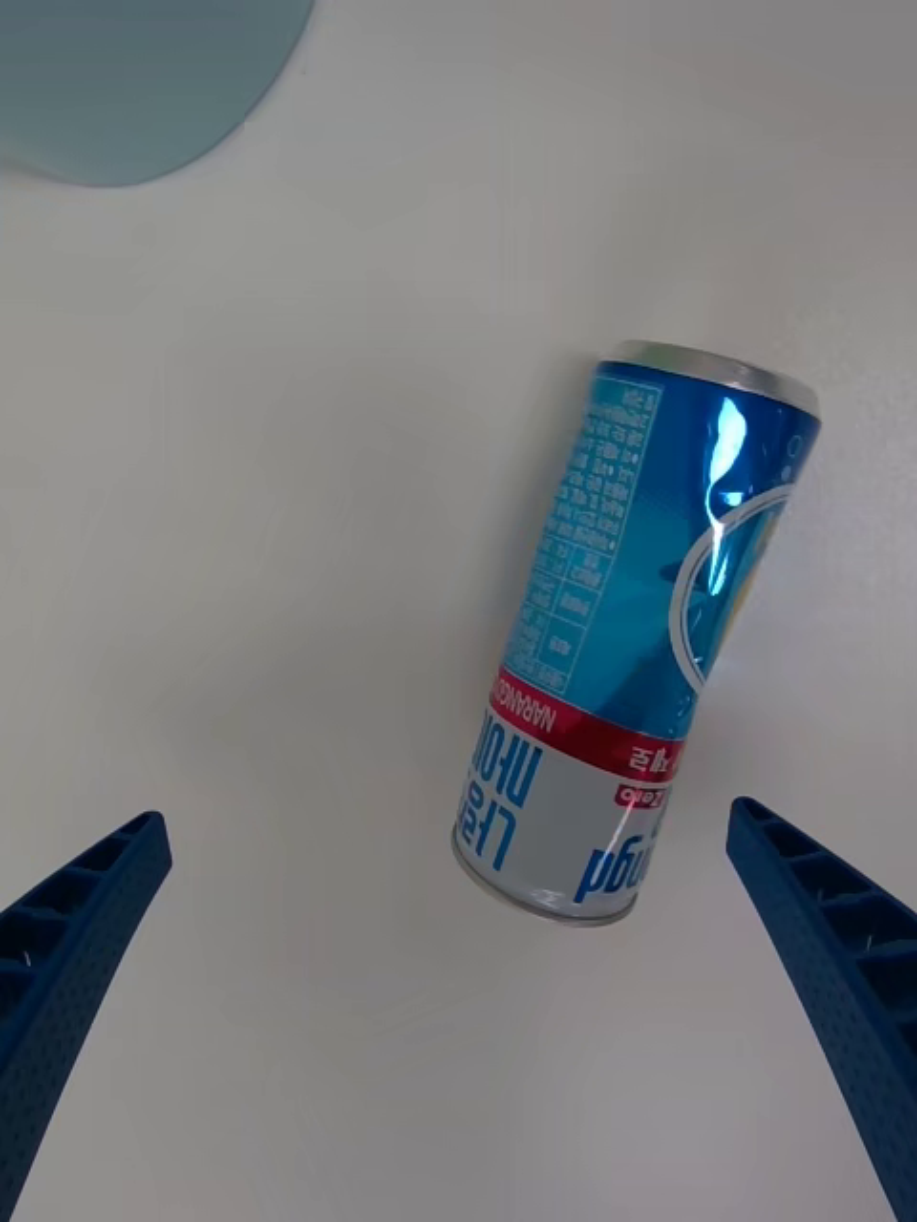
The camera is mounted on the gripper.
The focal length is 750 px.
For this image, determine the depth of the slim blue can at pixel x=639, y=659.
Depth: 16.3 centimetres.

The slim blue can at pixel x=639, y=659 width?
Close to 4.5 centimetres.

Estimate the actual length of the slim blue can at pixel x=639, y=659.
Roughly 13.0 centimetres at its longest.

